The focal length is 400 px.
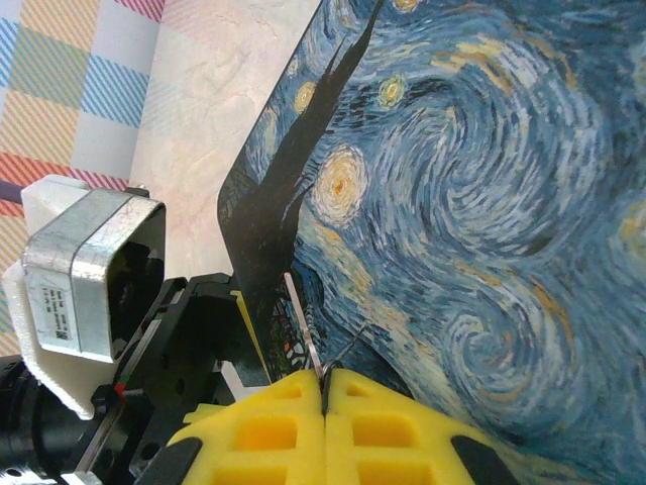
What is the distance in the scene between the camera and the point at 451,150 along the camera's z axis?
8.8 cm

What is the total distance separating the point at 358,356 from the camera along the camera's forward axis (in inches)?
3.99

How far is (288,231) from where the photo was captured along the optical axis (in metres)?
0.132

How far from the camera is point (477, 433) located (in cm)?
6.5

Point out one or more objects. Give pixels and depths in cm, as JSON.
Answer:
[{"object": "key", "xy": [303, 318], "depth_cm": 11.9}]

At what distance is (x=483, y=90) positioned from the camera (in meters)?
0.083

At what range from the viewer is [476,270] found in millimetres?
80

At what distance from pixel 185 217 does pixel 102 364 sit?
0.272 meters

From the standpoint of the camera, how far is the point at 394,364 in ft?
0.304

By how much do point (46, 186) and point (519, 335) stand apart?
0.468 ft

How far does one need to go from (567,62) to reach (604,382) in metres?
0.055

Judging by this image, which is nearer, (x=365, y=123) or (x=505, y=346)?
(x=505, y=346)

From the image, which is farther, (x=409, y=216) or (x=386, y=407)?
(x=409, y=216)

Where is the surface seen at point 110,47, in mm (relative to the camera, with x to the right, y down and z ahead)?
(-321, -303, 608)

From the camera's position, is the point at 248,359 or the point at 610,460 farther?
the point at 248,359

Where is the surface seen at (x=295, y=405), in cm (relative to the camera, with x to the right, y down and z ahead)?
(-0.4, 3.0, 7.4)

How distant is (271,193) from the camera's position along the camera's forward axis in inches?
5.64

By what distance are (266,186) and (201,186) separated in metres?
0.258
